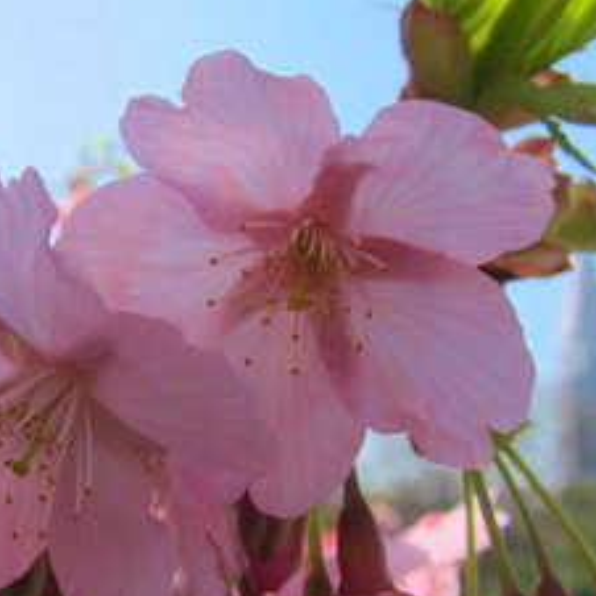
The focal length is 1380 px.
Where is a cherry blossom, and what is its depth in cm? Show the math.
Location: (325, 265)
Endpoints: (125, 133), (526, 396)
Size in the image = √((526 − 125)² + (396 − 133)²) = 480 px
Actual size ≈ 3.5 cm
Distance from the camera = focal length × actual size / size in the image = 1380 × 3.5 / 480 = 10.1 cm
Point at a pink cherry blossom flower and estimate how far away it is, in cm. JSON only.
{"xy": [22, 404], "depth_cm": 10.6}
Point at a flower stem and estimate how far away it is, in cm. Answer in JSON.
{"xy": [565, 526], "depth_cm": 13.1}
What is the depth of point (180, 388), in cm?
9.3
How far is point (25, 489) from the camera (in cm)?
10.8
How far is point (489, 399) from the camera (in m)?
0.099
